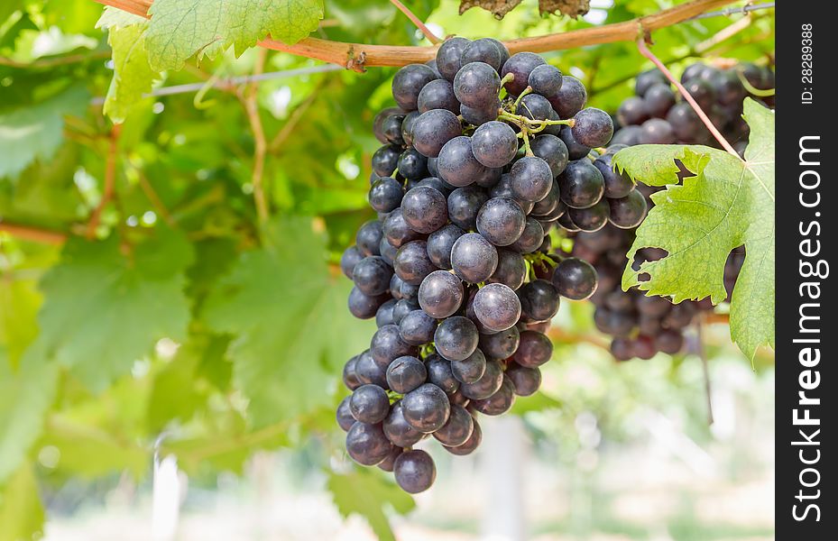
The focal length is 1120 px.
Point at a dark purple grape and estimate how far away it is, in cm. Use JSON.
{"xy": [458, 162], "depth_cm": 41.6}
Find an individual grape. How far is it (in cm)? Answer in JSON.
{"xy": [435, 132], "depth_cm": 42.4}
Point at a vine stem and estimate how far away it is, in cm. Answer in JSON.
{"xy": [686, 96], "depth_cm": 46.6}
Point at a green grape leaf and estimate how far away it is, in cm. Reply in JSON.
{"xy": [712, 225], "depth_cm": 44.6}
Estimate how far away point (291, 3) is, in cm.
44.3
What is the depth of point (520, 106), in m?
0.434
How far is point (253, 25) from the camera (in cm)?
44.4
